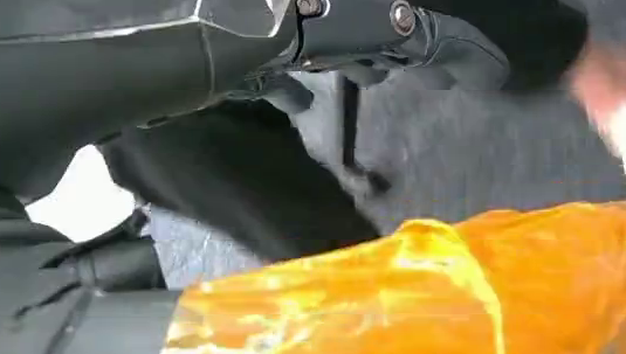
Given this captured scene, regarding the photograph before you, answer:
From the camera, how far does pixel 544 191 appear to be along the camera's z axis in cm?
56.7

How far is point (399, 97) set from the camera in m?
0.797

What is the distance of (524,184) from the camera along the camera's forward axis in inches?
23.19

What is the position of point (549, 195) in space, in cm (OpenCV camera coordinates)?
(27.3, 2.1, 56.0)

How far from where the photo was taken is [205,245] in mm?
1078

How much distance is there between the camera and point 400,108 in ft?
2.580

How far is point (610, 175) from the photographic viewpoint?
0.517m

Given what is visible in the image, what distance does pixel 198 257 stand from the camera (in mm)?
1083

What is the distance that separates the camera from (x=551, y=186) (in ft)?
1.844

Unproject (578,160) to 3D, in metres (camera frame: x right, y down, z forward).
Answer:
(0.301, -0.019, 0.549)

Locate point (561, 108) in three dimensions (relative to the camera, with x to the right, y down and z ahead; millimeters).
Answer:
(298, -83, 586)

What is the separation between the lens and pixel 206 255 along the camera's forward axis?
41.99 inches
